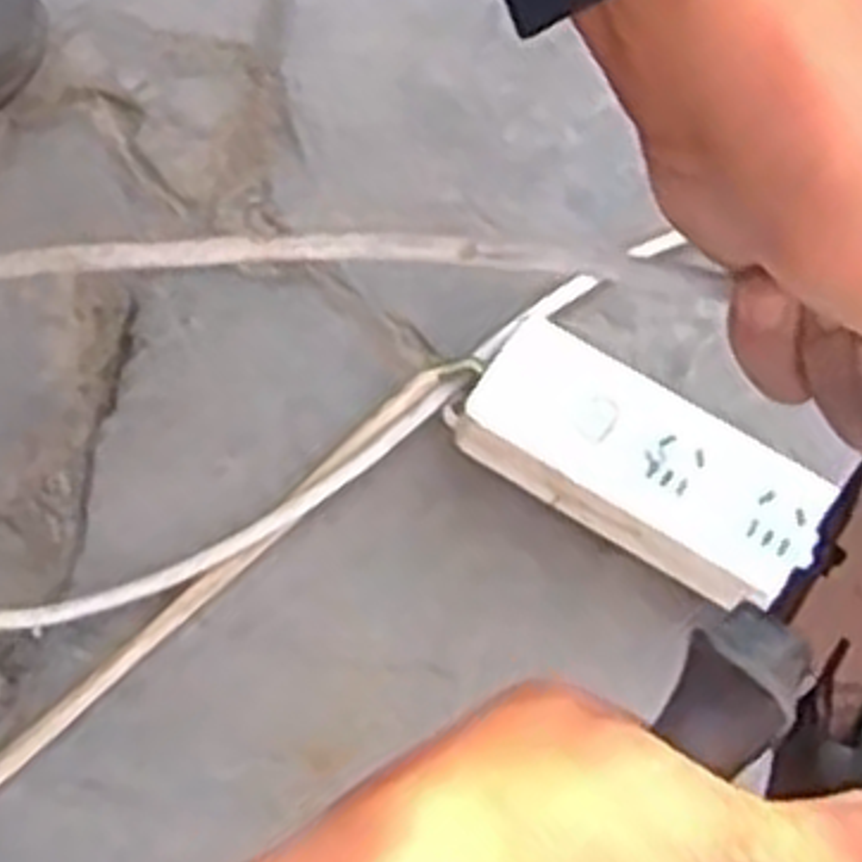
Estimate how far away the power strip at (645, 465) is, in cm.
60.2
